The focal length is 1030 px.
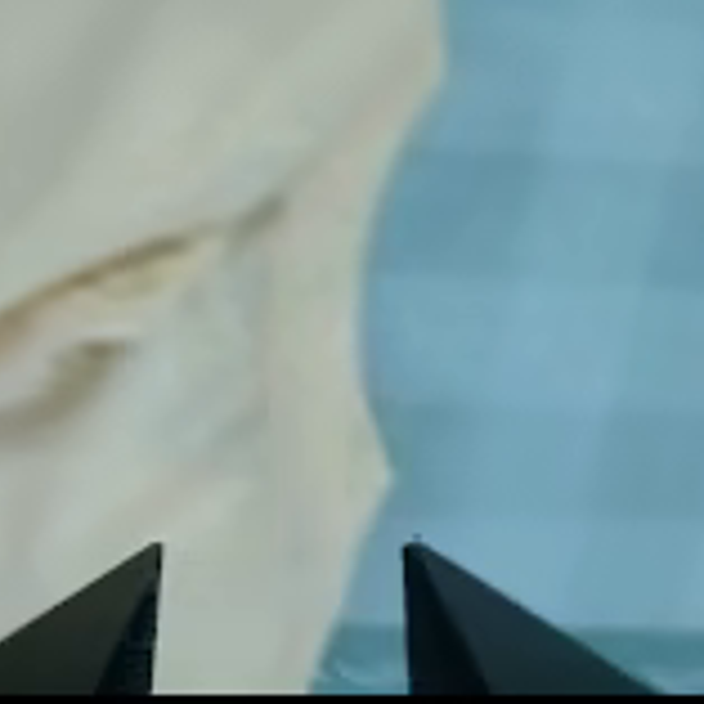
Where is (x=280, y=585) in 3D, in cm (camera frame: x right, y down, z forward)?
(-2.3, 7.5, 32.9)

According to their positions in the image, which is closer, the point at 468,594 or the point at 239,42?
the point at 468,594

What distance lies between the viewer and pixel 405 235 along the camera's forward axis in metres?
0.322

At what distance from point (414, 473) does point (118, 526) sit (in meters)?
0.096

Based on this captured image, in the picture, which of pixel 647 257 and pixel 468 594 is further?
pixel 647 257

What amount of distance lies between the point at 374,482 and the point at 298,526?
28 mm

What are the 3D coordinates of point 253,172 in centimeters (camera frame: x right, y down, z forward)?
(-2.9, -5.3, 30.4)

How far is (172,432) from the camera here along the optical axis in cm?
31.1

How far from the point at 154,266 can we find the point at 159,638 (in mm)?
120

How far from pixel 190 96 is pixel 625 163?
0.448ft

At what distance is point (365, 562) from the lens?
0.335m

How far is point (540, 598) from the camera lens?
0.354 meters

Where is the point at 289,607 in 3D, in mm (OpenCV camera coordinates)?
(-20, 83, 331)

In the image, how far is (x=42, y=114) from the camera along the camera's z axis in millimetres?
292

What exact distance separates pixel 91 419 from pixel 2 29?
115mm

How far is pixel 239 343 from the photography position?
0.309 metres

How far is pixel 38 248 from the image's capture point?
0.964 feet

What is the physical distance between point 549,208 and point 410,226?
45 millimetres

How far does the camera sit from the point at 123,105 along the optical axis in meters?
0.295

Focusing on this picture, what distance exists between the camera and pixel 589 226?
1.094 ft
